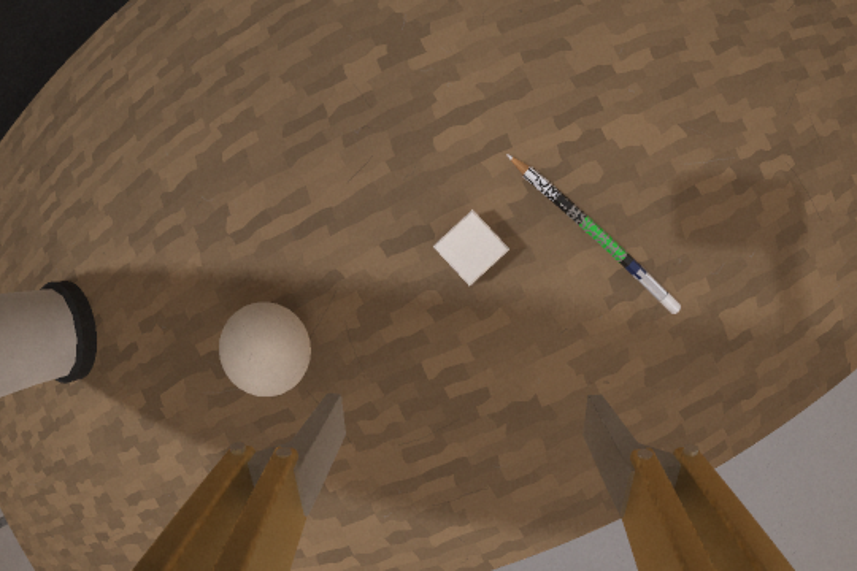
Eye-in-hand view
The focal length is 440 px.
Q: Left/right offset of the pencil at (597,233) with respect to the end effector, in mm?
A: Right 78 millimetres
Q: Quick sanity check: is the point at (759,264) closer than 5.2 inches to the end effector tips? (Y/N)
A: N
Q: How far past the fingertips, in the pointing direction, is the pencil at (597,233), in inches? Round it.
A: 4 inches
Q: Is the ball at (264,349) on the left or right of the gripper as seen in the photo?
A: Left
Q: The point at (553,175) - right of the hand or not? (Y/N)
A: Y
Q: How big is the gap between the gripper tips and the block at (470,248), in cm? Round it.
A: 10 centimetres
